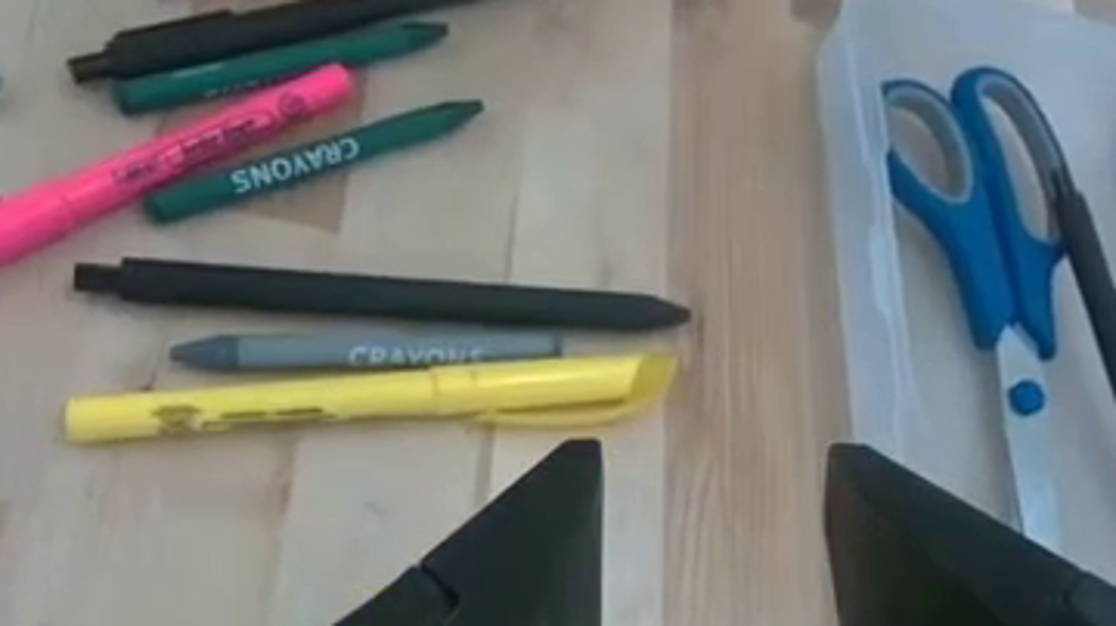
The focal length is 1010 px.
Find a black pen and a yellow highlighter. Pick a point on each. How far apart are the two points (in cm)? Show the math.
Black pen: pixel (181, 41), depth ~ 24.5 cm
Yellow highlighter: pixel (553, 392), depth ~ 24.0 cm
Gap in the image plane ~ 12.5 cm
Depth gap = 24.5 - 24.0 = 0.5 cm
Total distance = sqrt(gap in the image plane**2 + depth gap**2) = sqrt(12.5**2 + 0.5**2) = 12.5 cm
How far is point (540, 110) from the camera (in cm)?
28.4
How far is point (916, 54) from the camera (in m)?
0.332
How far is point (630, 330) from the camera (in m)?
0.263
